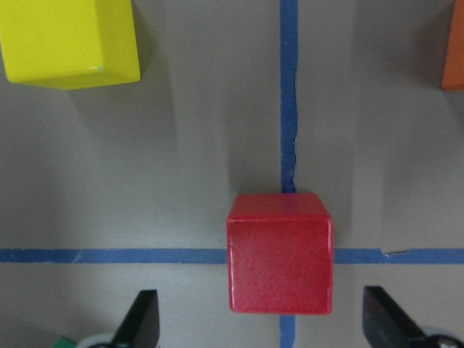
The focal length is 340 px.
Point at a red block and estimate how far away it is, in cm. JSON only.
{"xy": [279, 233], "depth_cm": 15.4}
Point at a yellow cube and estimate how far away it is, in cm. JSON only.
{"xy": [61, 43], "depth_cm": 15.1}
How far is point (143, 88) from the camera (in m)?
0.198
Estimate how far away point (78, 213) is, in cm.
21.6
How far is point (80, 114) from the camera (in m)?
0.204
